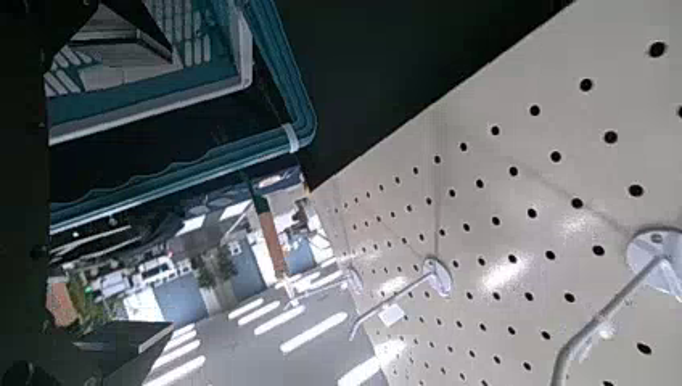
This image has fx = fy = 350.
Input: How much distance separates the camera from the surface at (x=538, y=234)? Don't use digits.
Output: Twenty-two centimetres.
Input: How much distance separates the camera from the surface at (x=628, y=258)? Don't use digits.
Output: Eighteen centimetres.
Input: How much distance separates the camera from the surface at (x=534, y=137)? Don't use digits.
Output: Twenty centimetres.
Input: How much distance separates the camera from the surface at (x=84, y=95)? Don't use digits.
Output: Thirty-one centimetres.
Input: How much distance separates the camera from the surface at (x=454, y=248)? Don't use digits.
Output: Twenty-nine centimetres.
